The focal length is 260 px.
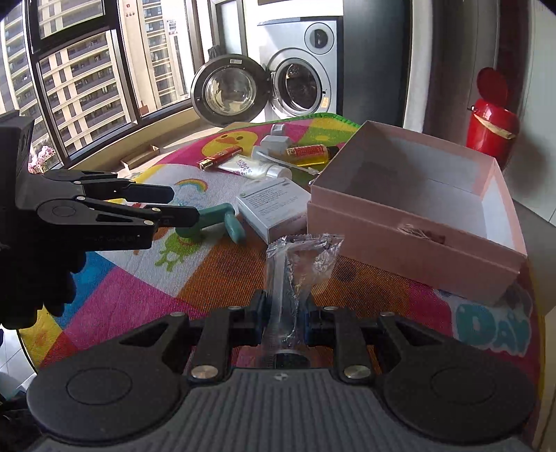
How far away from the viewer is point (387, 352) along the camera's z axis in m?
0.07

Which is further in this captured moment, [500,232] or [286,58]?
[286,58]

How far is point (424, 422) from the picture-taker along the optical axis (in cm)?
3.5

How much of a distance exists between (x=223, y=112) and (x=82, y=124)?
1.21m

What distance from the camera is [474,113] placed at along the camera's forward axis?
0.82m

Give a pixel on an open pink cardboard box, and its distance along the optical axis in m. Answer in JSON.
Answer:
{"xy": [417, 223], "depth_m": 0.180}

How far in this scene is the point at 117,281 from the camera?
0.766ft

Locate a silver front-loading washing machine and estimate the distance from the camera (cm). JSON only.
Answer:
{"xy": [299, 80], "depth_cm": 142.5}

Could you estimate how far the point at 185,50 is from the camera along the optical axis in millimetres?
1771

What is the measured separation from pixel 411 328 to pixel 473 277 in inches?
6.05

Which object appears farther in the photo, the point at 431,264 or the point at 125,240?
the point at 431,264

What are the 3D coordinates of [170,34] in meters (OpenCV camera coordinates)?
(-0.959, -1.715, 1.572)

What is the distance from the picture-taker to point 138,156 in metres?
1.73

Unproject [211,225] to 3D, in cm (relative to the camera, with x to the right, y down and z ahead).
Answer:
(-7.6, -1.0, 27.4)

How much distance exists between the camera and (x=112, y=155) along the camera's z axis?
1645 millimetres

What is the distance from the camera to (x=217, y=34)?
157.0cm

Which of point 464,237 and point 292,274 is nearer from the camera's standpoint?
point 292,274

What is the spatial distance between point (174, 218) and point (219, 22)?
7.007 feet

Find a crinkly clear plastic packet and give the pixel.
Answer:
[299, 264]

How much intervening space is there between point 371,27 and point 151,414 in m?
1.36
